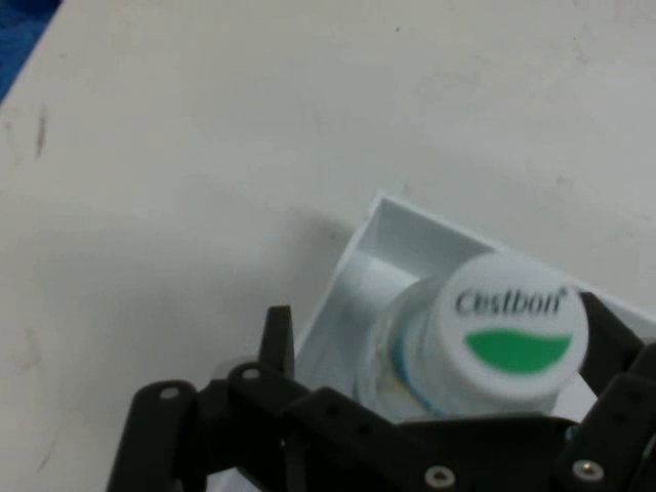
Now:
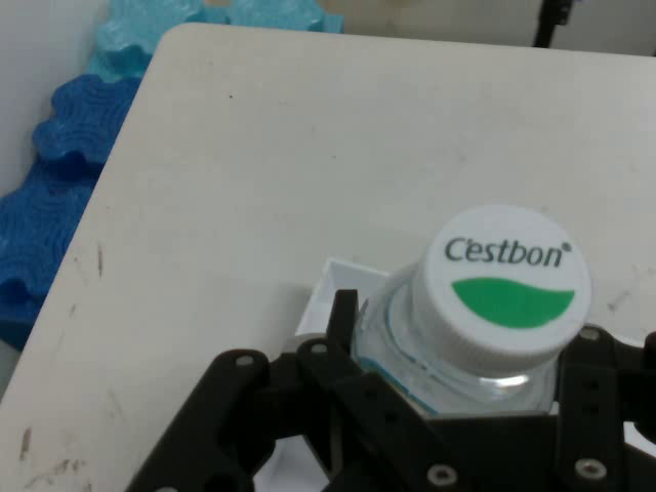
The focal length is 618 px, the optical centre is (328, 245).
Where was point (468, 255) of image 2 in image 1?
moved
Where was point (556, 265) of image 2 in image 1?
moved
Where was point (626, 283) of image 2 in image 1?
out of view
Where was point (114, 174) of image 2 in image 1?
[79, 7]
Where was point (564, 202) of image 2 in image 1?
out of view
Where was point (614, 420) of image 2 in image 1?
on the gripper
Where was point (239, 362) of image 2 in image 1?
on the gripper
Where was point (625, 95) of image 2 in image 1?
out of view
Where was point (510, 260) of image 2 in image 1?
moved
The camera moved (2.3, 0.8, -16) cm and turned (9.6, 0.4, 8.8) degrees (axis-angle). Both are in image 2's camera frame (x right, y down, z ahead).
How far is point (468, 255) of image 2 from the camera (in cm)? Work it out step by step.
Match in image 1: it moved, so can't triangulate
Estimated depth: about 13.2 cm
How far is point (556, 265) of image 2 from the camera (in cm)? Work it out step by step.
Match in image 1: it moved, so can't triangulate
Estimated depth: about 12.9 cm
